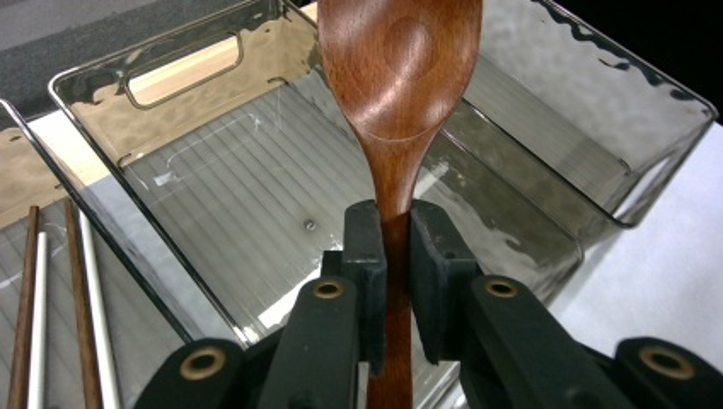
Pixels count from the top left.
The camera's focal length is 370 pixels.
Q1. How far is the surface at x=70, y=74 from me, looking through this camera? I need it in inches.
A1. Roughly 8.1 inches from the viewpoint.

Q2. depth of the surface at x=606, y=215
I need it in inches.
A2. Maybe 7.9 inches.

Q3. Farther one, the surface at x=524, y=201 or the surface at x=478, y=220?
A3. The surface at x=478, y=220 is the more distant one.

